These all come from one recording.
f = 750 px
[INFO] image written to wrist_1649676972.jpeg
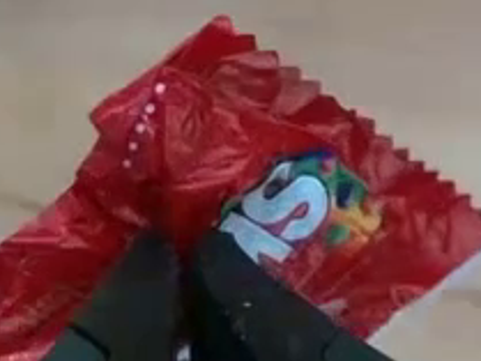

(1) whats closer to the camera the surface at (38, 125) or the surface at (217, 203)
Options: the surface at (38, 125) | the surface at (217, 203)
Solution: the surface at (217, 203)
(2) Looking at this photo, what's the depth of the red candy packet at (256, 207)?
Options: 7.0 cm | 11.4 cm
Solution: 11.4 cm
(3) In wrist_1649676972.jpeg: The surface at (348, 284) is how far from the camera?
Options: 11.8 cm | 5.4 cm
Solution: 11.8 cm
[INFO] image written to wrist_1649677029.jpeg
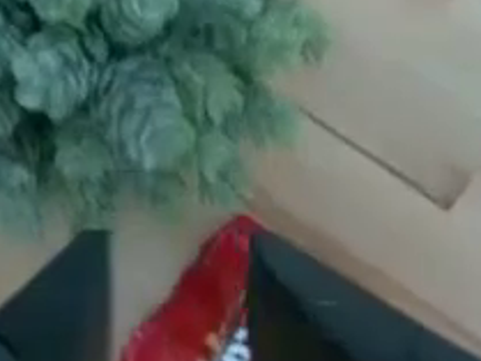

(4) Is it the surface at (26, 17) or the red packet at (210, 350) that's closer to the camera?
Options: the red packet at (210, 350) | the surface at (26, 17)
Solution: the surface at (26, 17)
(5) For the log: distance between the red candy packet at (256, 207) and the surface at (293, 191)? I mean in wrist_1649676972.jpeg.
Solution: 0.7 cm
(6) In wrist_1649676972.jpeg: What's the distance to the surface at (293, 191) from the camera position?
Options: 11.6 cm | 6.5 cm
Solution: 11.6 cm
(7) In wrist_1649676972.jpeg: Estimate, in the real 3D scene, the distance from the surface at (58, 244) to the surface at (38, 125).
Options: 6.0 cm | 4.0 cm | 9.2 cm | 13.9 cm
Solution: 13.9 cm
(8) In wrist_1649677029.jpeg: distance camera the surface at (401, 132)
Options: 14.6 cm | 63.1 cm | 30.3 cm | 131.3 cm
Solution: 30.3 cm
